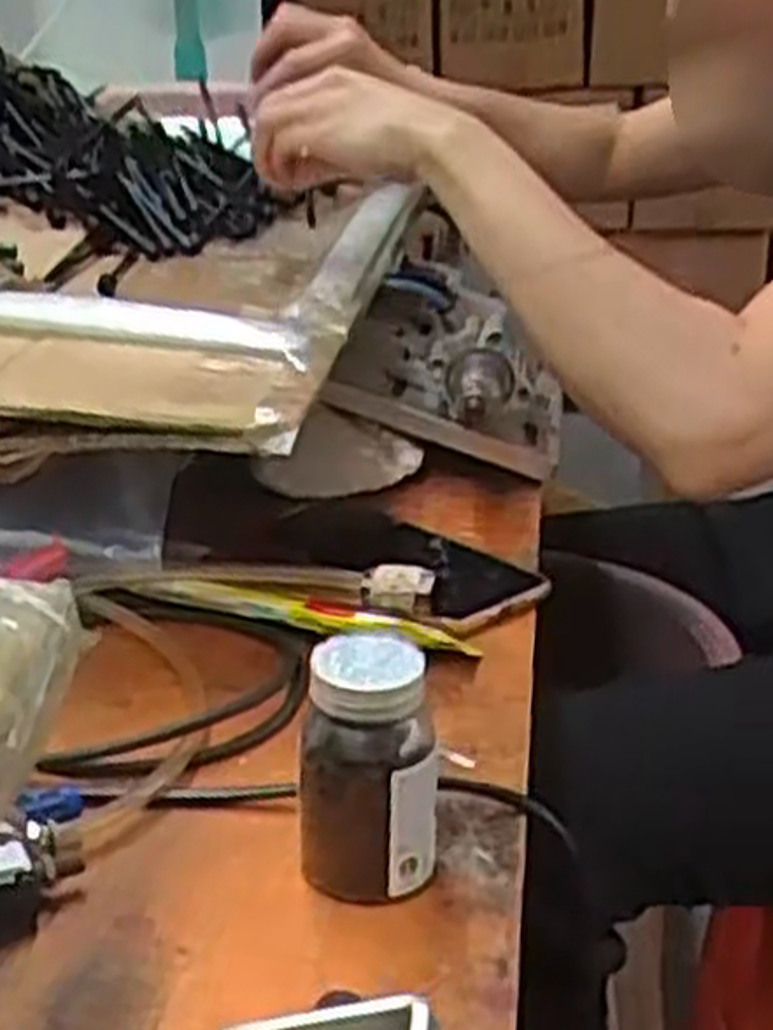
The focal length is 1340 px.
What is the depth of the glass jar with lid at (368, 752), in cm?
48.1
